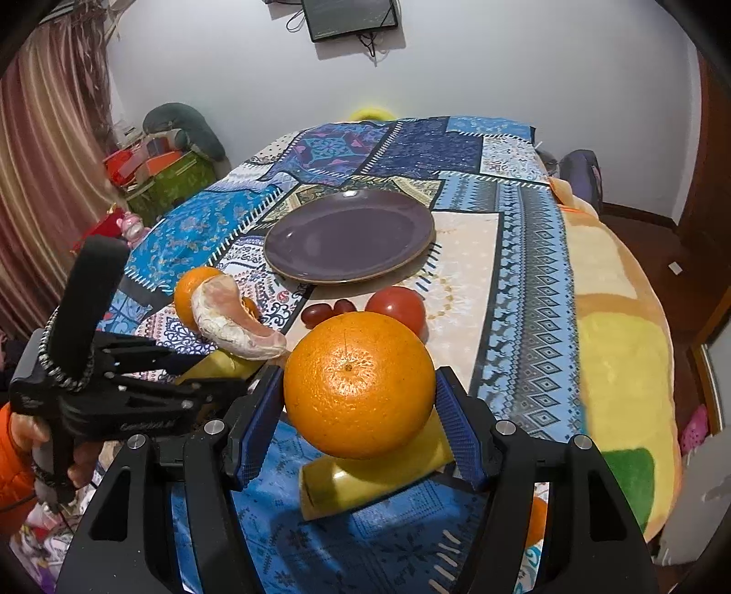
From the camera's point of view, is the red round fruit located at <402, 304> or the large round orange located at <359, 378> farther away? the red round fruit
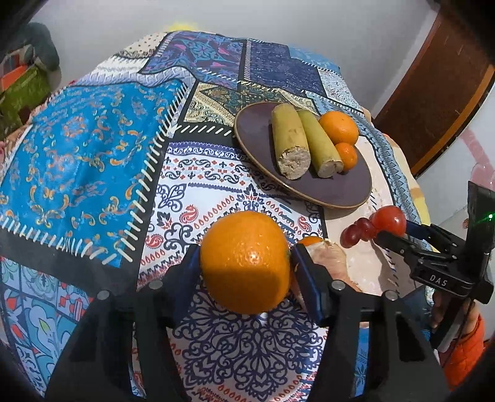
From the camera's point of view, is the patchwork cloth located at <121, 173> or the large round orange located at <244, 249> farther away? the patchwork cloth
